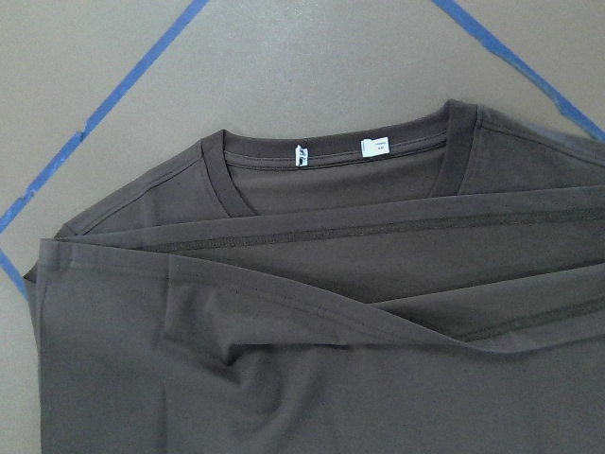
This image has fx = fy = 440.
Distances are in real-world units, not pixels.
Straight-line distance, pixel column 122, row 410 to pixel column 329, row 408? approx. 167 millimeters
Distance of pixel column 329, row 408 from the lens? approx. 316 millimeters
What's the depth to pixel column 104, row 109? approx. 361 millimeters
What's the distance to pixel column 122, row 410 from the camera position? approx. 348 millimeters
How far apart are pixel column 326, row 234 and pixel column 193, row 35 in real space, point to point? approx. 191 millimeters
